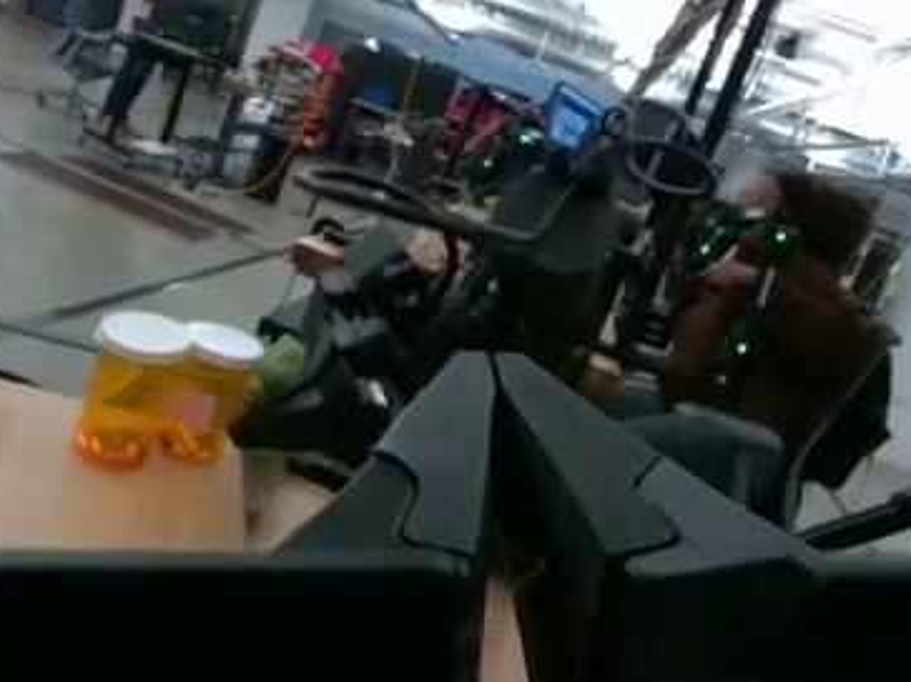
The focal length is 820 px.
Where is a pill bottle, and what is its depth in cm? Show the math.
Pixel: (141, 342)
Opposite edges: (116, 468), (148, 313)
Apparent span = sqrt((148 - 116)**2 + (468 - 313)**2) = 158 px
True span ~ 8.0 cm
Distance = focal length * true span / apparent span = 820 * 8.0 / 158 = 41.5 cm
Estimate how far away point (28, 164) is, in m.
4.843
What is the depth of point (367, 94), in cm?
543.2
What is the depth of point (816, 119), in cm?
503.5
